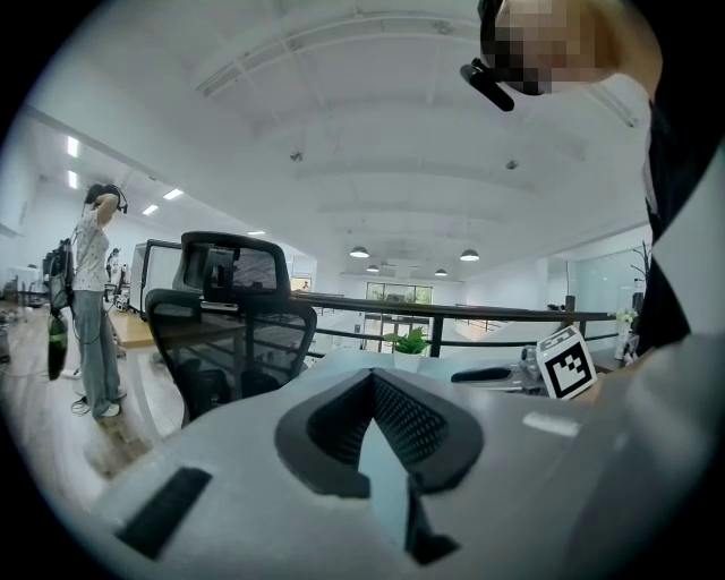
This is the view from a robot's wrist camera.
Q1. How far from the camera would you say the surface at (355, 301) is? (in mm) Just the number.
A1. 1082

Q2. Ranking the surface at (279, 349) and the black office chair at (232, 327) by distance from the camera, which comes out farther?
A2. surface at (279, 349)

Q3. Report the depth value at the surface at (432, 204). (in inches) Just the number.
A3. 153.0

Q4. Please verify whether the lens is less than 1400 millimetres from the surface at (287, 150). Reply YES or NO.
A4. NO

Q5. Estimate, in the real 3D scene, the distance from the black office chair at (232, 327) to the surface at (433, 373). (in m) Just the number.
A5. 0.726

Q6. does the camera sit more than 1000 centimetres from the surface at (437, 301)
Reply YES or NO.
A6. NO

